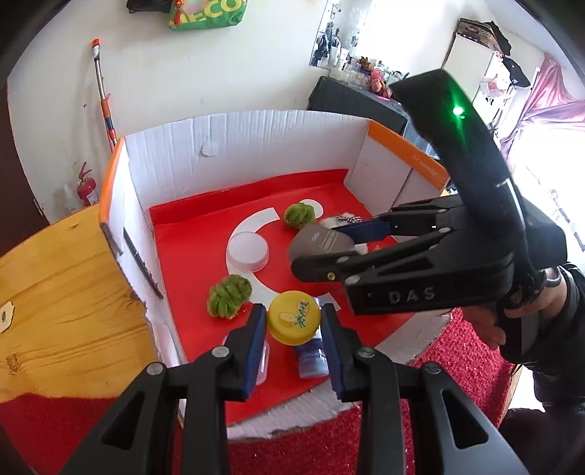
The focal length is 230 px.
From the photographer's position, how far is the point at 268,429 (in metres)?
0.096

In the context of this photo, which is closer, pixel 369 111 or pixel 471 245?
pixel 471 245

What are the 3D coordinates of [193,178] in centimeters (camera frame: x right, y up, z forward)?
(-9.6, 7.3, 19.3)

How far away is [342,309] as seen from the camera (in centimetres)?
19.1

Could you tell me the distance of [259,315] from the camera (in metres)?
0.103

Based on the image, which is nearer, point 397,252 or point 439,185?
point 397,252

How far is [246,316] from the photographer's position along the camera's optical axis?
17.2 centimetres

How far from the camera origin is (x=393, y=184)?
9.62 inches

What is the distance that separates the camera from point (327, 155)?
0.258 metres

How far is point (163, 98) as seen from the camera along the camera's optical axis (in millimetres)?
755

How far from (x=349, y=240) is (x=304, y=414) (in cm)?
13.6

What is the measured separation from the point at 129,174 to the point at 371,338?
0.250m

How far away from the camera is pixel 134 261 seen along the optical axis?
0.386 feet

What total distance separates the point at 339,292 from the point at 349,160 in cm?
18.3

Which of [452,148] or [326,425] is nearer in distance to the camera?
[452,148]

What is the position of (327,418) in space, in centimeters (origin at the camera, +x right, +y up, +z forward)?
(1.9, -9.3, 10.1)

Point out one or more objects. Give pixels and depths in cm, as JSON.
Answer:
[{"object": "blue bottle", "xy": [309, 356], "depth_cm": 13.7}]

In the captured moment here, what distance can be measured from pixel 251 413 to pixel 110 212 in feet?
0.484
